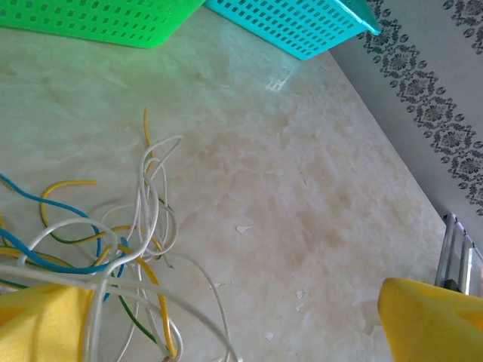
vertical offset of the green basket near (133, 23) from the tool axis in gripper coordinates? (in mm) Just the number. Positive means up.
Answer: 83
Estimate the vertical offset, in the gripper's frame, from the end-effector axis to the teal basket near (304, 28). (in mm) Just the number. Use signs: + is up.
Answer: 85
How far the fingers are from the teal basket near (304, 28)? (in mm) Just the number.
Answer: 380
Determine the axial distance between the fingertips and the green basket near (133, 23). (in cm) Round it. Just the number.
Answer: 17
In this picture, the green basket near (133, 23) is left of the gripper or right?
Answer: left
